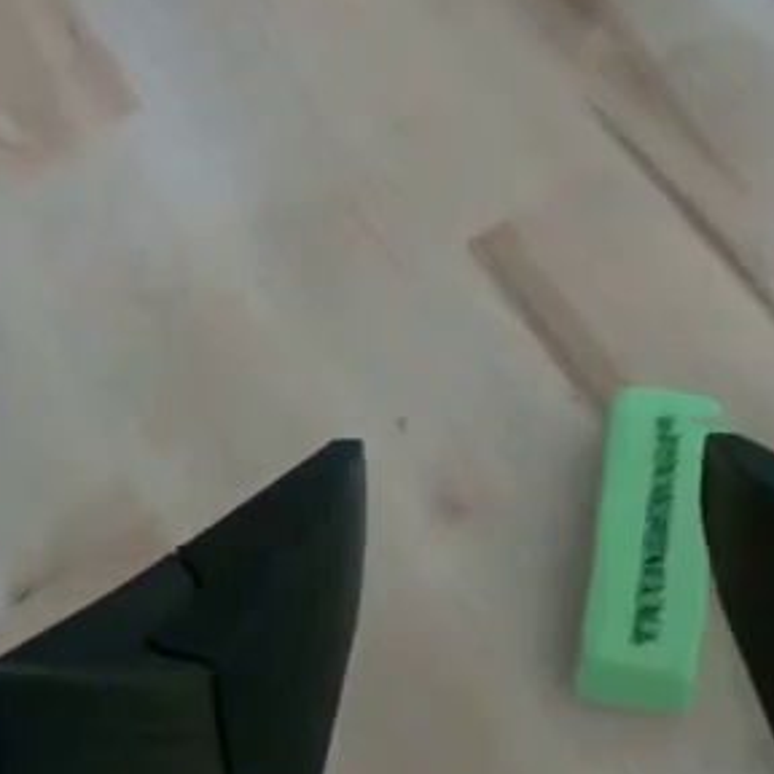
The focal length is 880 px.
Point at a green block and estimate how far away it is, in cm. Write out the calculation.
Pixel: (643, 549)
Endpoints: (633, 707), (672, 389)
Size in the image = √((672 - 633)² + (707 - 389)²) = 320 px
Real size ≈ 5.9 cm
Distance = focal length × real size / size in the image = 880 × 5.9 / 320 = 16.2 cm
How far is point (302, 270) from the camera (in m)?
0.20
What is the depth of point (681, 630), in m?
0.16
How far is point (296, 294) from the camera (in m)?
0.20
